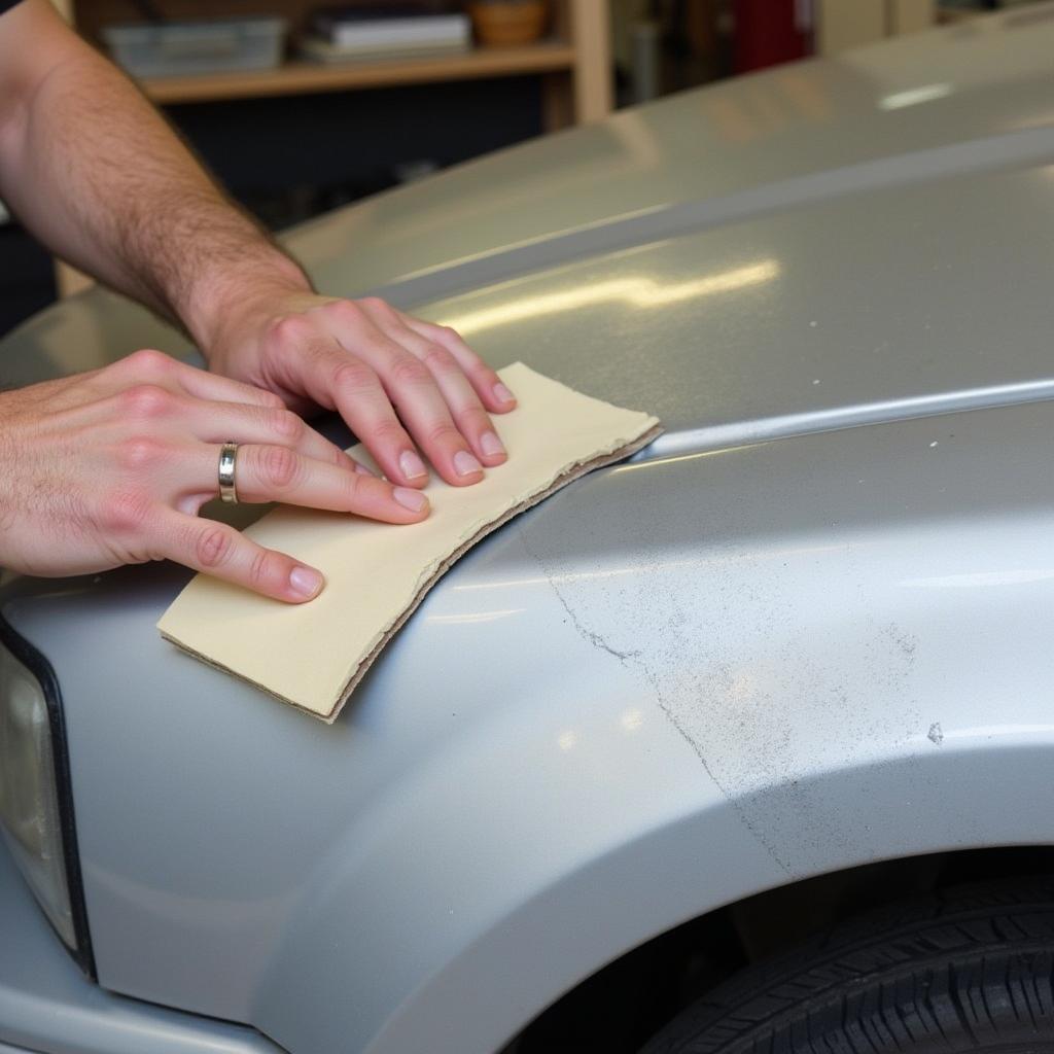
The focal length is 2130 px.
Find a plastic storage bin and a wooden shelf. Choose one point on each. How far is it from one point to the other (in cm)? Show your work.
Plastic storage bin: at (198, 45), depth ≈ 382.7 cm
Wooden shelf: at (361, 75), depth ≈ 383.8 cm
Difference in the image plane ≈ 29.9 cm
Depth difference = 383.8 - 382.7 = 1.1 cm
Straight-line distance = √(difference in the image plane² + depth difference²) = √(29.9² + 1.1²) = 29.9 cm
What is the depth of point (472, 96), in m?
4.172
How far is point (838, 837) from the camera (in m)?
1.302
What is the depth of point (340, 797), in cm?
135.9
